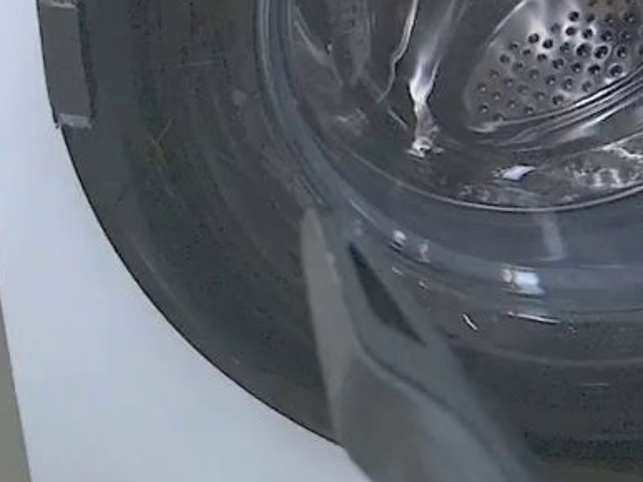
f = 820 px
Kindly provide the distance between pixel (45, 85) and the door at (166, 273).

11.5 centimetres

Depth estimate for the door at (166, 273), please.

41.3 centimetres

Now find how far pixel (260, 95) is from pixel (298, 333).

12.4 centimetres

